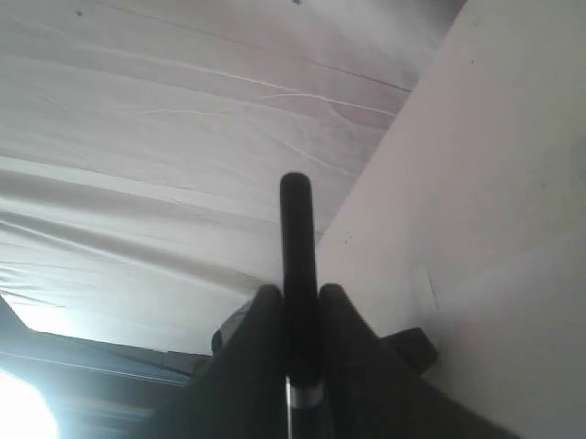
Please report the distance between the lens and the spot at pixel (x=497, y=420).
Around 0.247 metres
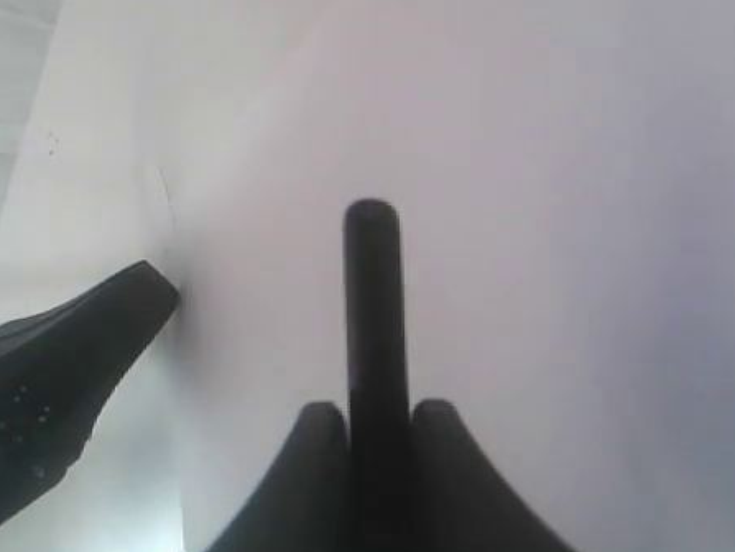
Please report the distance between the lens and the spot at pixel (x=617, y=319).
Around 0.135 metres
